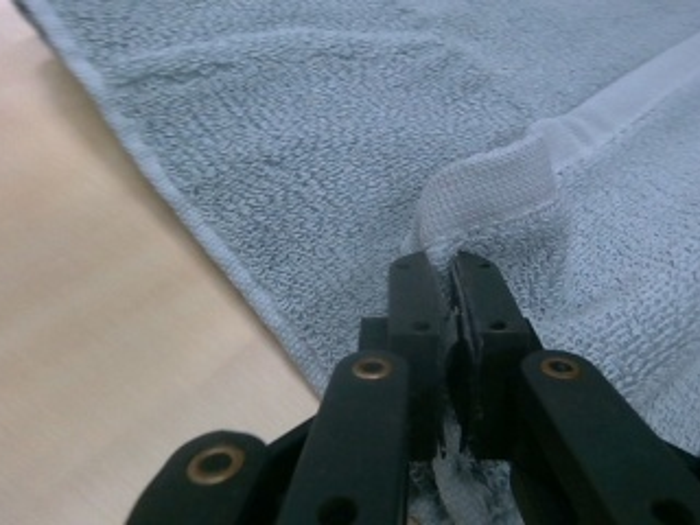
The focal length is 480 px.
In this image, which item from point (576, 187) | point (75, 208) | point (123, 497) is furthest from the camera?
point (576, 187)

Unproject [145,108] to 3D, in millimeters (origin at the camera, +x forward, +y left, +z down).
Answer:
(122, 50, -38)

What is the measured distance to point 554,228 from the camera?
0.13m

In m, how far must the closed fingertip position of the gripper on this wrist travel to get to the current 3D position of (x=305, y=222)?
0.04

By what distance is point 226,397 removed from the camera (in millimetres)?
110

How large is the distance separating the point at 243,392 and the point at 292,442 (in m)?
0.04

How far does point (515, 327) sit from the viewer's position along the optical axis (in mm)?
74

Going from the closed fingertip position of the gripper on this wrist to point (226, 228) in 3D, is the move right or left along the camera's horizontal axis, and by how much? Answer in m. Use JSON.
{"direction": "left", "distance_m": 0.047}

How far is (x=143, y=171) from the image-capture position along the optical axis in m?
0.11

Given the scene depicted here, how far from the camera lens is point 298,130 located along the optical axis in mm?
134

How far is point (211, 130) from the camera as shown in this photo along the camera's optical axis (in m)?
0.13

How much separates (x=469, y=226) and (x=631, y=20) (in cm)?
19.0

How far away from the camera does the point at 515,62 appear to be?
0.18 meters

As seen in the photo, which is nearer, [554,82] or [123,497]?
[123,497]

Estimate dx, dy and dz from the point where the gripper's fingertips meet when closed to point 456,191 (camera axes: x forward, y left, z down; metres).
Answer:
(0.003, -0.006, -0.025)

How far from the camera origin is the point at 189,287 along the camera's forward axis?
0.348 ft

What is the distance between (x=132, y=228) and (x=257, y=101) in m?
0.05

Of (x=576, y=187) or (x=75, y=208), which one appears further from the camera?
(x=576, y=187)

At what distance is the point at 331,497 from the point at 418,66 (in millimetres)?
152

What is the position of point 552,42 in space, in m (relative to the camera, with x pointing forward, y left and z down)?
(0.195, -0.086, -0.094)

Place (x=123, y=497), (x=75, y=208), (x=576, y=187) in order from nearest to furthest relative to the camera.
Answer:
(x=123, y=497)
(x=75, y=208)
(x=576, y=187)

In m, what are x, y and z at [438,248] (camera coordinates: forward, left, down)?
(0.110, -0.021, -0.003)

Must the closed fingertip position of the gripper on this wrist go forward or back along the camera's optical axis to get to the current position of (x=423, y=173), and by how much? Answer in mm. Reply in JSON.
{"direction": "forward", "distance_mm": 28}

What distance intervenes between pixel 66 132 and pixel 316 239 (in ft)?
0.26

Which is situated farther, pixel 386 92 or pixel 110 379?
pixel 386 92

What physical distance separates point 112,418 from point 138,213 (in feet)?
0.14

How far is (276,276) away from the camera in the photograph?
10.3 cm
